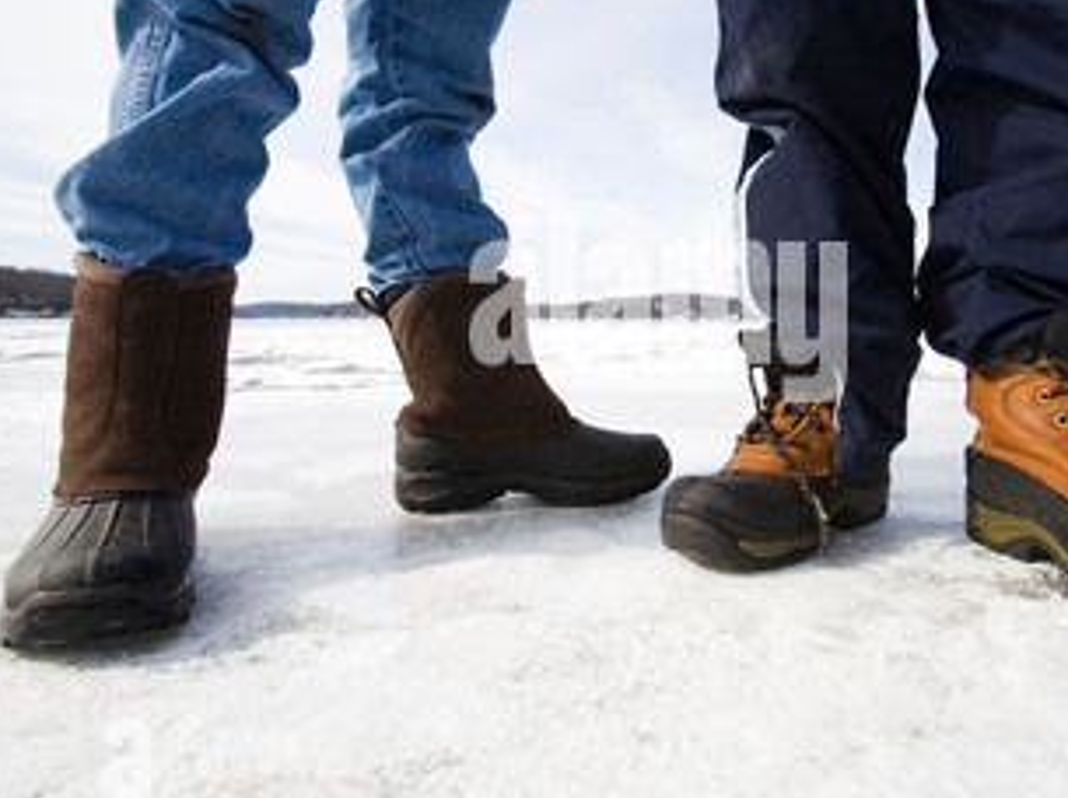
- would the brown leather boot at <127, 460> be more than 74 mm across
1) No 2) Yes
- 2
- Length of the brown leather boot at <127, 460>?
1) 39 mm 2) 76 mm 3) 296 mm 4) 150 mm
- 3
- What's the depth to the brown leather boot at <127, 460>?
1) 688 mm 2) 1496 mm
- 1
